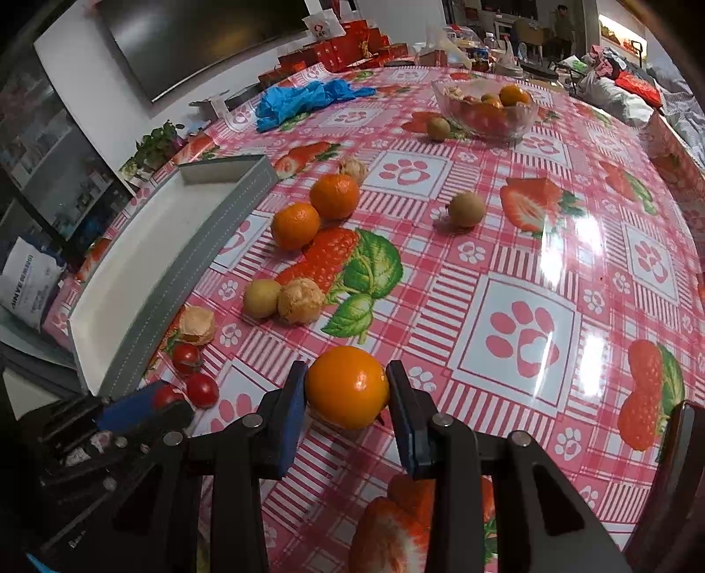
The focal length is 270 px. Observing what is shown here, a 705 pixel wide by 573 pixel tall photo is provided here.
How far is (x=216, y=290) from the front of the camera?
0.207m

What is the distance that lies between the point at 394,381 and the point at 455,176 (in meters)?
0.192

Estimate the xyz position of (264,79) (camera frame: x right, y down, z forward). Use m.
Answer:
(-0.573, -1.571, 1.373)

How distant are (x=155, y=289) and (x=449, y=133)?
0.327 metres

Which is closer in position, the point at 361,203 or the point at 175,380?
the point at 175,380

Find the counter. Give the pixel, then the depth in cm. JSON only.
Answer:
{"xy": [573, 247], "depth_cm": 14.5}

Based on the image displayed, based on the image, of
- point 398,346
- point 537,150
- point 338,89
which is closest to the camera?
point 398,346

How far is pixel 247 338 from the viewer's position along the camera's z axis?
0.578 feet

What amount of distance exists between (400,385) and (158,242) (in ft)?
1.085

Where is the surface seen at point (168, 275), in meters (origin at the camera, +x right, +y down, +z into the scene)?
(-0.144, -0.021, 0.187)

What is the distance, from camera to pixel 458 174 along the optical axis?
208 millimetres

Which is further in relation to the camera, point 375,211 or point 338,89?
point 338,89

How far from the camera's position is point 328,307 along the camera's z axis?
0.171 metres

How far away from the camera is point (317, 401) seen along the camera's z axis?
0.343ft

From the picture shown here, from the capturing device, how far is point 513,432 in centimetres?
6.8

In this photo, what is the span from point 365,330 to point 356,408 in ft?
0.209

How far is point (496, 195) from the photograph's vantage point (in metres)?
0.186

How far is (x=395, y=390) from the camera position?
9.8 centimetres
